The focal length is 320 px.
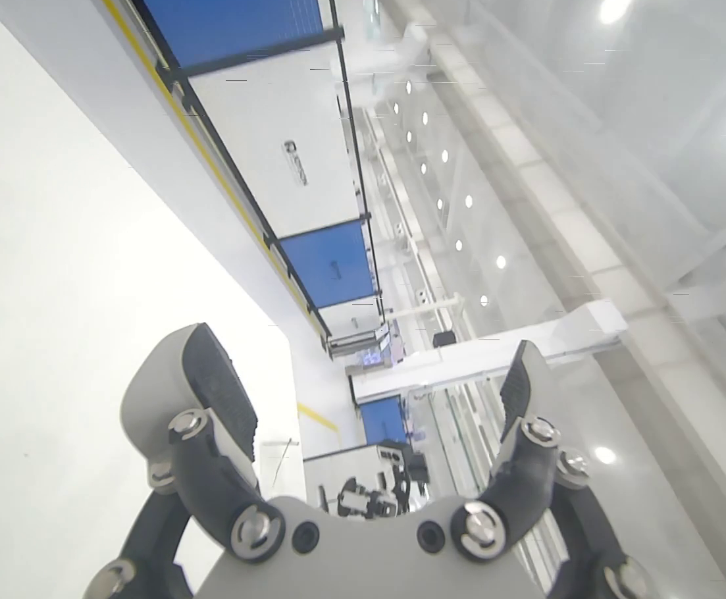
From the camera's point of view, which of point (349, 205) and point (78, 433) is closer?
point (78, 433)

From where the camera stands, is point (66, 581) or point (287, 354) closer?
point (66, 581)

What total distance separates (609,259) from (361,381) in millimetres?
3401

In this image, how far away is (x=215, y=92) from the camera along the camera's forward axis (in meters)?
1.90

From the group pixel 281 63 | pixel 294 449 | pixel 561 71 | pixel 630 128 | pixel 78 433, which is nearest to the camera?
pixel 78 433

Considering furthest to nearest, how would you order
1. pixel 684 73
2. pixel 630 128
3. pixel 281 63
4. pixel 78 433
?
pixel 630 128, pixel 684 73, pixel 281 63, pixel 78 433

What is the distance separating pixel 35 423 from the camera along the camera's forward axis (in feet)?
0.74

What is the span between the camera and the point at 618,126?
3228mm

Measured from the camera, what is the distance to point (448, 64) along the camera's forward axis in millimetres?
5066

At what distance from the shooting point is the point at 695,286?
2723 millimetres

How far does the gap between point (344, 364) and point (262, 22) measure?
4.01 meters

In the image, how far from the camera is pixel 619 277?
3.28m

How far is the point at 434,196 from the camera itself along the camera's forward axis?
627.1cm

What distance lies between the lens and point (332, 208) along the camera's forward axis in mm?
2694

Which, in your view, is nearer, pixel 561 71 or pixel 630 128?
pixel 630 128

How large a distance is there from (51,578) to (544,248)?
15.838 ft

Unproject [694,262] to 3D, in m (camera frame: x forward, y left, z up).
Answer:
(2.710, -3.108, 0.352)

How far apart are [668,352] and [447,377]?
229.0 centimetres

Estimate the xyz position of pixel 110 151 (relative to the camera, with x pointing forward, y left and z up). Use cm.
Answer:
(39.8, 32.5, 19.0)

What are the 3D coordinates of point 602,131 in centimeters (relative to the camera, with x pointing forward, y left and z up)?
(339.2, -265.9, 185.9)

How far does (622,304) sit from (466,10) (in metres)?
5.22

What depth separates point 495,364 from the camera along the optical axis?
3.94 m

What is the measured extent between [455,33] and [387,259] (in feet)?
12.53
